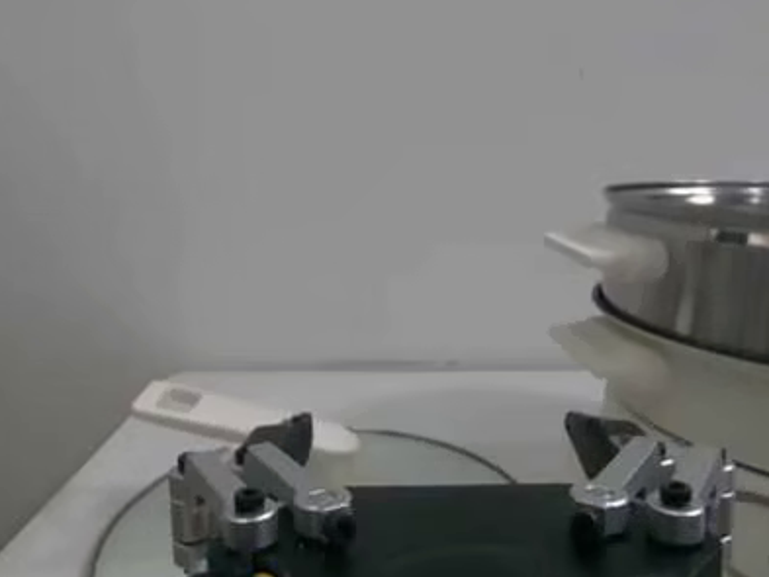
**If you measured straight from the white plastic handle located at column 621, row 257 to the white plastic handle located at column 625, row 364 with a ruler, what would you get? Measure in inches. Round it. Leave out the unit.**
2

